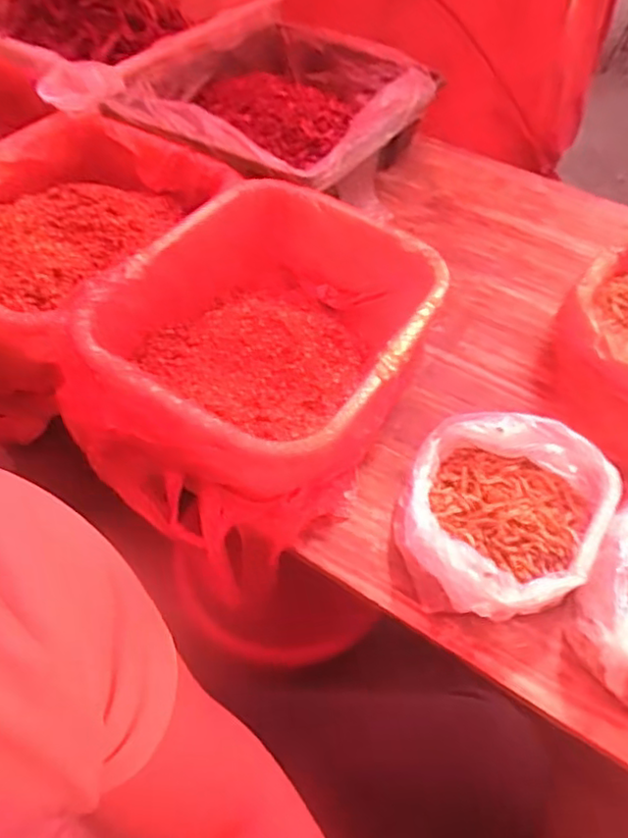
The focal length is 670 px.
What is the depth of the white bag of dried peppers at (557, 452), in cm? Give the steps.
Opposite edges: (394, 508), (618, 507)
Actual span ≈ 22.8 cm
Apparent span = √((618 - 394)² + (508 - 507)²) = 224 px
Distance = focal length × actual span / apparent span = 670 × 22.8 / 224 = 68.2 cm
